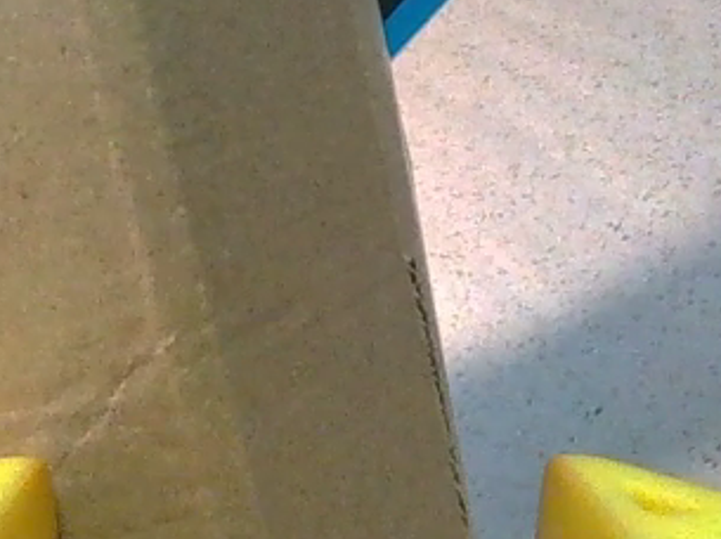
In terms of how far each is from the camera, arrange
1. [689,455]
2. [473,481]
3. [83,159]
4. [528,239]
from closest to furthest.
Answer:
[83,159]
[689,455]
[473,481]
[528,239]

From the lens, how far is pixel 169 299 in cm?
9.0

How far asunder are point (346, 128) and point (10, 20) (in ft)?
0.129

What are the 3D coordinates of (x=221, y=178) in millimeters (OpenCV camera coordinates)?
(-14, -9, 93)

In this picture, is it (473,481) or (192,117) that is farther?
(473,481)

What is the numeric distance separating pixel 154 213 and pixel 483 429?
461 millimetres

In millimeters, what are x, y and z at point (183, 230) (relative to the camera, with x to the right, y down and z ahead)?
(-17, -4, 90)

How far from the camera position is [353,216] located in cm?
10.5

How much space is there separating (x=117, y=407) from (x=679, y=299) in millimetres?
450

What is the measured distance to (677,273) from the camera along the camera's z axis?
50.7cm

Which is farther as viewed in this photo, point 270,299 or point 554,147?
point 554,147

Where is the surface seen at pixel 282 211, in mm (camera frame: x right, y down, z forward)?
(-8, -6, 98)

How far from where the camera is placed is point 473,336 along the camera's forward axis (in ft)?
1.879

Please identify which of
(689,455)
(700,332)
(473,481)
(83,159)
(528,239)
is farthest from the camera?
(528,239)

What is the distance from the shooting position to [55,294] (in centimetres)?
8.9

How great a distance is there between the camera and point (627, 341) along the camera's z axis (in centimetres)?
50.4

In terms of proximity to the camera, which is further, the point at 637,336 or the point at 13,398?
the point at 637,336

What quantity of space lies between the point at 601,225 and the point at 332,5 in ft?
1.553

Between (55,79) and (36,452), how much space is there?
0.036 metres

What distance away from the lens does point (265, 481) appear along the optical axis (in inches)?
3.62

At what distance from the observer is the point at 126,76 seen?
0.087 meters

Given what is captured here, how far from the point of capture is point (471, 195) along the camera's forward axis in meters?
0.642

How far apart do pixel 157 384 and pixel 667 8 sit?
1.969ft
